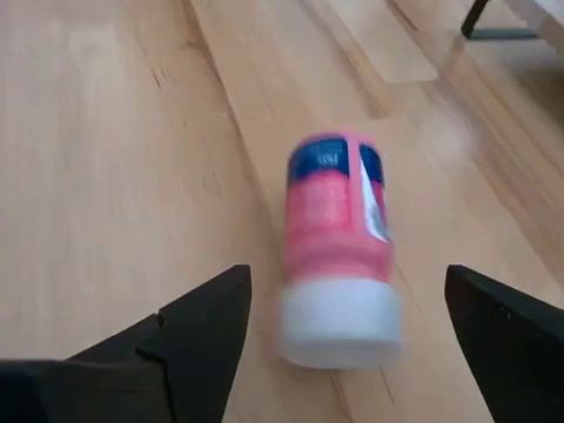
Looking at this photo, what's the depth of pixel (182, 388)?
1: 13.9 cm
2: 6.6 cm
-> 2: 6.6 cm
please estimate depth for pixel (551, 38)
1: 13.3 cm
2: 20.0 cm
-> 2: 20.0 cm
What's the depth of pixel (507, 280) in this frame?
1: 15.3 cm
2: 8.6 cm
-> 1: 15.3 cm
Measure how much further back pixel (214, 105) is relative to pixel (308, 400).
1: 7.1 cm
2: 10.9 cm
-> 1: 7.1 cm
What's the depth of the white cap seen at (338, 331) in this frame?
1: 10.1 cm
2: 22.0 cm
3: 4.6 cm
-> 1: 10.1 cm
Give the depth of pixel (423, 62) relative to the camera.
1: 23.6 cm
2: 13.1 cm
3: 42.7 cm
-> 1: 23.6 cm
